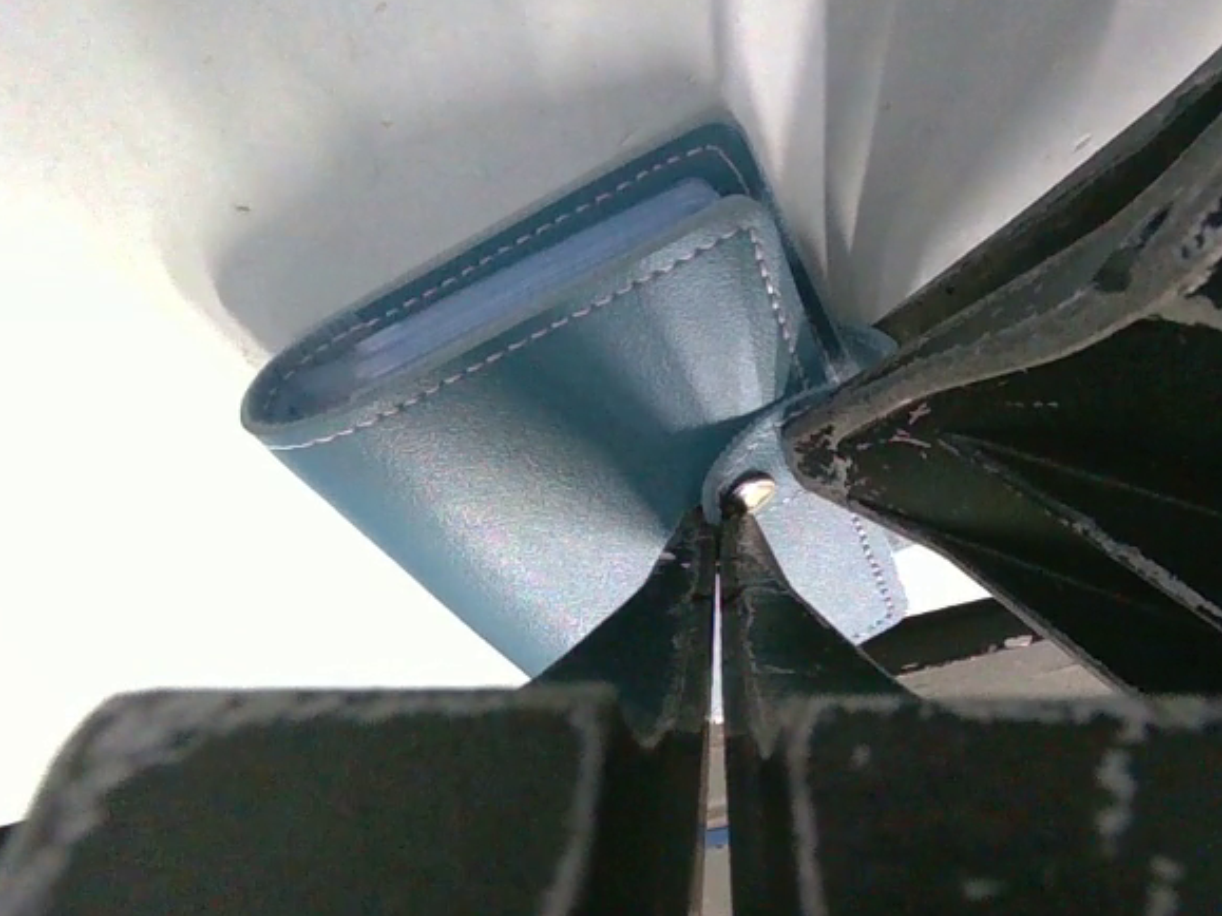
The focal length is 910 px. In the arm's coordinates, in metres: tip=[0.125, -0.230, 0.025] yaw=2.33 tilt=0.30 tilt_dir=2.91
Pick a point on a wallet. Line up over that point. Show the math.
Wallet: pixel (509, 410)
Going straight down, the gripper lands at: (696, 467)
Error right in the picture: about -0.028 m
Error up in the picture: about 0.031 m
Picture right, in the arm's axes = (cos(yaw), sin(yaw)) = (cos(2.33), sin(2.33)) = (-0.688, 0.725)
Picture up, in the arm's axes = (-sin(yaw), cos(yaw)) = (-0.725, -0.688)
Move = error right * picture right + error up * picture up = -0.028 * (-0.688, 0.725) + 0.031 * (-0.725, -0.688) = (-0.003, -0.042) m
Goal = tip + move = (0.125, -0.230) + (-0.003, -0.042) = (0.122, -0.272) m
Distance to move = sqrt((-0.003)^2 + (-0.042)^2) = 0.042 m
Lined up before moving (within 0.02 m)? 0.042 >= 0.02, so no
